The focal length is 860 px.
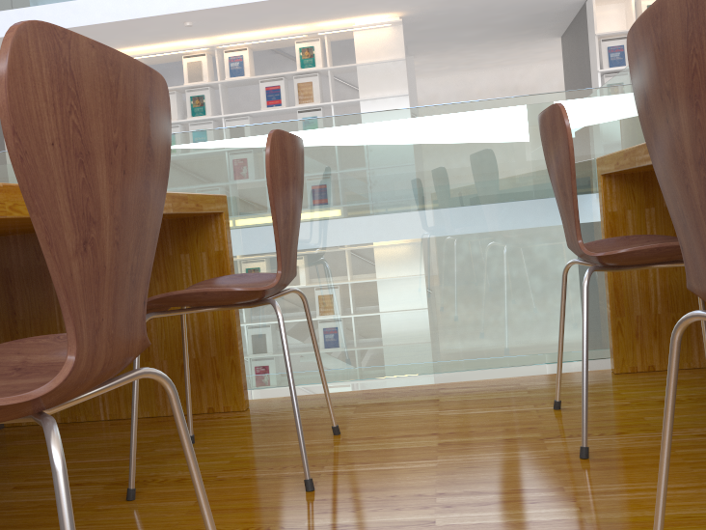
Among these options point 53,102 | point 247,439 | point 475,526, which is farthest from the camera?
point 247,439

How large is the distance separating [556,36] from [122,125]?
32.5 feet

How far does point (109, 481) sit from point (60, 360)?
90cm

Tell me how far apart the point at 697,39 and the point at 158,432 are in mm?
1780

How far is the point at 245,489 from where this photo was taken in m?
1.66

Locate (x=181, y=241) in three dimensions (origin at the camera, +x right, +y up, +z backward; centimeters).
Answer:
(-47, 6, -236)

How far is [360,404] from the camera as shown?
232 cm

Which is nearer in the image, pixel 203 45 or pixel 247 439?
pixel 247 439

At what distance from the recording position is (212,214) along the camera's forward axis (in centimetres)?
235

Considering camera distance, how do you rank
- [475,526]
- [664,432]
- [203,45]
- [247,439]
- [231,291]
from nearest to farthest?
[664,432] < [475,526] < [231,291] < [247,439] < [203,45]

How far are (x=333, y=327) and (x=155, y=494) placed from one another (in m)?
0.91

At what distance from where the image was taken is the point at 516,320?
97.3 inches

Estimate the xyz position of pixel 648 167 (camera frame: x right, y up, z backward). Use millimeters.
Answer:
(692, 228, -2036)

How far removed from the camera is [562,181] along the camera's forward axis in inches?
69.0

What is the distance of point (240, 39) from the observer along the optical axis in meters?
8.43

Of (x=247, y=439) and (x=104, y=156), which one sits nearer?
(x=104, y=156)

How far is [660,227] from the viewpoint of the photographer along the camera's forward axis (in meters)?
2.37

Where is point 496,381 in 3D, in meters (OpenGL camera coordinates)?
(0.41, -0.34, -2.46)

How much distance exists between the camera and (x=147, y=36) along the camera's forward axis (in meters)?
7.88

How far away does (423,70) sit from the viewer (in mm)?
11559

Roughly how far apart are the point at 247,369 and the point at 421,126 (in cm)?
86

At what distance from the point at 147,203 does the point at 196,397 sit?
157 centimetres

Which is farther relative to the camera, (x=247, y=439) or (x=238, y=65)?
(x=238, y=65)
